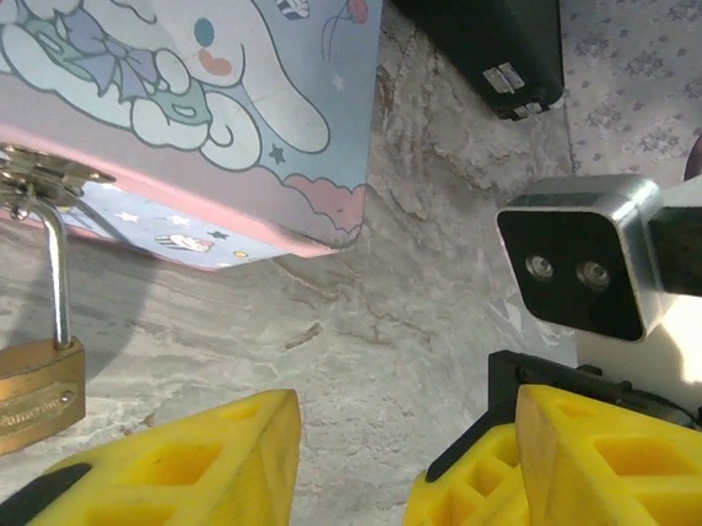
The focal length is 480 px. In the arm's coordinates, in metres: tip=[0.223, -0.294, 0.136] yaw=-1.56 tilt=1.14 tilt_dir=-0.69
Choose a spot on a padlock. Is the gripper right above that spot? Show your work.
Padlock: at (39, 194)
Where the gripper would land: (115, 401)
Offset right in the picture ≈ -0.047 m
Offset up in the picture ≈ 0.048 m
Picture right, in the arm's axes = (cos(yaw), sin(yaw)) = (cos(-1.56), sin(-1.56)) = (0.011, -1.000)
Picture up, in the arm's axes = (-sin(yaw), cos(yaw)) = (1.000, 0.011)
Move = offset right × picture right + offset up × picture up = -0.047 × (0.011, -1.000) + 0.048 × (1.000, 0.011) = (0.047, 0.048) m
Goal = tip + move = (0.223, -0.294) + (0.047, 0.048) = (0.270, -0.246) m
Length of the move = √(0.047² + 0.048²) = 0.067 m
Lined up (within 0.02 m)? 0.067 ≥ 0.02, so no
